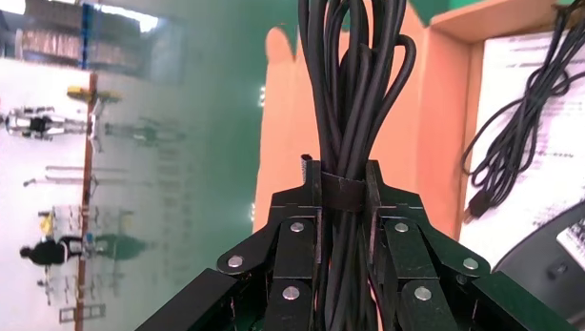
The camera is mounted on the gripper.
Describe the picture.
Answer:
A black gripper holds a bundle of black cable next to an open cardboard box containing another cable, with a green surface and a person in the background.
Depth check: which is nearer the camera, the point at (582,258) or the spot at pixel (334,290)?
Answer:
spot at pixel (334,290)
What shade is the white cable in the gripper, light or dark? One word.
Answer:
Dark
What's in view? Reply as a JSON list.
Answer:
["gripper", "bundled cables", "cardboard box", "printed paper", "dark curved object", "green surface", "person"]
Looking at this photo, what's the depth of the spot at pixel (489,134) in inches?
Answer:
11.5
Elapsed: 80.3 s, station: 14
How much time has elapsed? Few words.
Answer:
80.3 seconds
